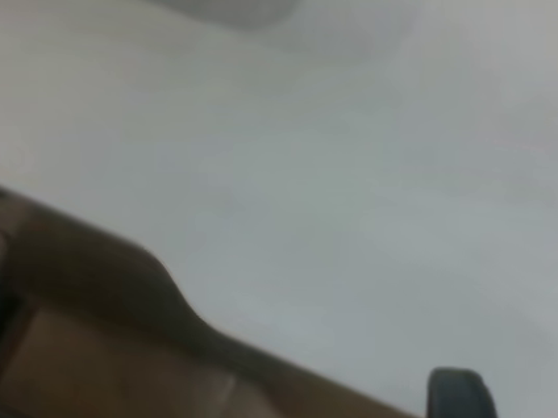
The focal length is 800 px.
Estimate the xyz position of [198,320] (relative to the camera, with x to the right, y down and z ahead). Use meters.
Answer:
(-0.043, 0.059, 0.420)

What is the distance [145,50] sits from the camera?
0.457 m

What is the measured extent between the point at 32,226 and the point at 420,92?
106.5 cm

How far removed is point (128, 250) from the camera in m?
0.441

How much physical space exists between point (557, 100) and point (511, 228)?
0.077m

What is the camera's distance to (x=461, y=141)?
17.04 inches

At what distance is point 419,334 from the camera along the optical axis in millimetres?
406

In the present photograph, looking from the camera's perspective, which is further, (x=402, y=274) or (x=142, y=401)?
(x=142, y=401)

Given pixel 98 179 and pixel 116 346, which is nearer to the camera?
pixel 98 179

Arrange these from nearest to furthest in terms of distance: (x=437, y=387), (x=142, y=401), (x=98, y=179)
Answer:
1. (x=437, y=387)
2. (x=98, y=179)
3. (x=142, y=401)

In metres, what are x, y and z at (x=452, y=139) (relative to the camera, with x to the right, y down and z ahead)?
(0.094, -0.037, 0.433)

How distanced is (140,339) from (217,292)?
0.935 meters

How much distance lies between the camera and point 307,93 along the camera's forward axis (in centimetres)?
44.5

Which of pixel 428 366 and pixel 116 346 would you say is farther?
pixel 116 346

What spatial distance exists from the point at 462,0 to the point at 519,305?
17.5 cm

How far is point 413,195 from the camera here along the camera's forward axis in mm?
426

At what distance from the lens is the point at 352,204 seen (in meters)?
0.427

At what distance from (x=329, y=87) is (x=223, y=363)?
918 mm

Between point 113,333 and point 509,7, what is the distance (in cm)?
100.9

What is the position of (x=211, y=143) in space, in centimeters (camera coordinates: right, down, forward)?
(-3.7, -3.6, 44.0)

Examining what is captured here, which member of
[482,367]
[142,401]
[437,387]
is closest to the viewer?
[437,387]

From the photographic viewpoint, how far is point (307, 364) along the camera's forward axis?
0.405m

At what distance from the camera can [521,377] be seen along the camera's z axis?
1.305 feet
